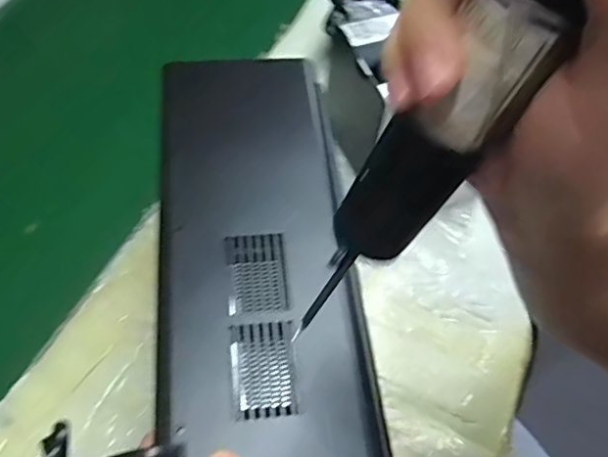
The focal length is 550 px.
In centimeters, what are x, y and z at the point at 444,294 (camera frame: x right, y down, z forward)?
(14.9, 7.0, 57.6)

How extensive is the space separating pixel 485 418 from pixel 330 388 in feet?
0.852

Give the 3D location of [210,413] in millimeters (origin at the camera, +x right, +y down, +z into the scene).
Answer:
(-54, 107, 312)

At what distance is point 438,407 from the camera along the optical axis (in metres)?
0.514

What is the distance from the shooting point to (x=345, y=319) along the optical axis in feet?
1.122

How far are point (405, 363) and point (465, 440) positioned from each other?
87 mm

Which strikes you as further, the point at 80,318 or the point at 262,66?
the point at 80,318

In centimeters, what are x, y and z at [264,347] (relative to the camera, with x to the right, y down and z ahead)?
(-2.4, 7.3, 33.3)

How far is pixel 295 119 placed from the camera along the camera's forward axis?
1.569ft

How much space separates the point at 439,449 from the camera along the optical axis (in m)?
0.494

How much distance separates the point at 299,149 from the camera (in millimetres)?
444

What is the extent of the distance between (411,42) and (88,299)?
48.0 centimetres

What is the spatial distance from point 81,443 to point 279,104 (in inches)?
13.62

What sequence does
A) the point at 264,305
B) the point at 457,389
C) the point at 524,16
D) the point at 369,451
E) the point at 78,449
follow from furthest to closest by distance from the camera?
the point at 457,389 > the point at 78,449 > the point at 264,305 > the point at 369,451 > the point at 524,16

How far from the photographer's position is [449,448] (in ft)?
1.619

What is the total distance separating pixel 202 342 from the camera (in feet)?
1.105

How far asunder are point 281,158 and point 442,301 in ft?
0.818

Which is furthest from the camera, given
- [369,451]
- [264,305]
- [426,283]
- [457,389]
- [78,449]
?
[426,283]

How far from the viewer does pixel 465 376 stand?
1.751ft

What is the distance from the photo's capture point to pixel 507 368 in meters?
0.542

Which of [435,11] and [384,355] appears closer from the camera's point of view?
[435,11]

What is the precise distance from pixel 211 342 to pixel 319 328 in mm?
67

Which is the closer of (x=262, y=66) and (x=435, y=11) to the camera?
(x=435, y=11)
